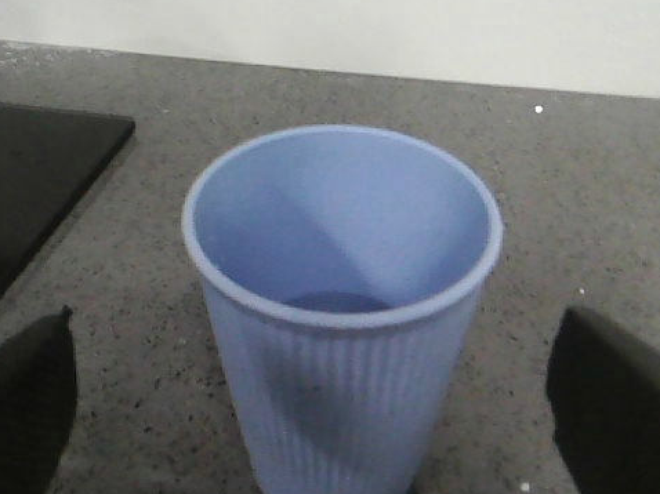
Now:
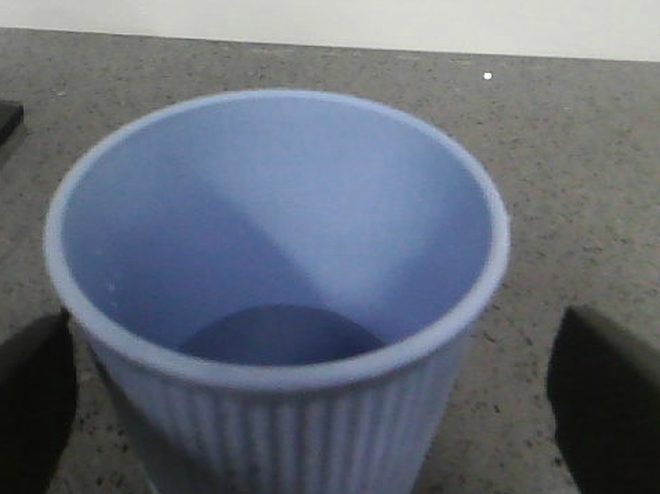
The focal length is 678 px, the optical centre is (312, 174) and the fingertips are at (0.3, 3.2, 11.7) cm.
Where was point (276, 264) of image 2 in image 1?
[336, 260]
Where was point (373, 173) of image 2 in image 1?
[410, 192]
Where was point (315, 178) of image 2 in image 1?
[367, 195]
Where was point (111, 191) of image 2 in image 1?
[218, 195]
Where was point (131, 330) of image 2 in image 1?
[244, 287]
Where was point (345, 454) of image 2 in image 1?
[379, 383]
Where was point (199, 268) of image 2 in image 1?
[279, 258]
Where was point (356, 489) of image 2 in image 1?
[387, 413]
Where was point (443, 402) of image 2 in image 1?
[451, 357]
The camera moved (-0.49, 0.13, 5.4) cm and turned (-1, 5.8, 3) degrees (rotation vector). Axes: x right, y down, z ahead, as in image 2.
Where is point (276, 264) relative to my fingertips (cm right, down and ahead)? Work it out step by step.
Same point in image 1: (336, 260)
Lens distortion: small, but the shift is too small to rely on once the turn is undone
Estimated depth ≈ 17.7 cm
Right of the camera = (x − centre x) × depth ÷ focal length = (276 − 312) × 17.7 ÷ 678 = -0.9 cm
Down from the camera = (y − centre y) × depth ÷ focal length = (264 − 174) × 17.7 ÷ 678 = 2.3 cm
Offset = (right, down, depth) − fingertips = (-0.9, 2.3, 17.7) − (0.3, 3.2, 11.7) = (-1.2, -0.9, 6.0) cm
If I closed now, would that point be between the fingertips? no
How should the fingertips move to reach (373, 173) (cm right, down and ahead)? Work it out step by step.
Same point in image 1: (410, 192)
Lens distortion: small
Without the rotation = (410, 192) rotated by (1, -5.8, -3) degrees = (341, 177)
Shift in x = 341 − 373 = -32 px
Pixels from centre = 341 − 312 = 29 px
Depth = (focal length × move right − pixels from centre × move ahead) ÷ shift = (678 × (-0.49) − 29 × 5.4) ÷ (-32) = (-332.22 − 156.6) ÷ (-32) = -488.82 ÷ (-32) = 15.3 cm
Right of the camera = (x − centre x) × depth ÷ focal length = (373 − 312) × 15.3 ÷ 678 = 1.4 cm
Down from the camera = (y − centre y) × depth ÷ focal length = (173 − 174) × 15.3 ÷ 678 = 0.0 cm
Offset = (right, down, depth) − fingertips = (1.4, 0.0, 15.3) − (0.3, 3.2, 11.7) = (1.1, -3.2, 3.6) cm
If I closed now, would that point be between the fingertips? no
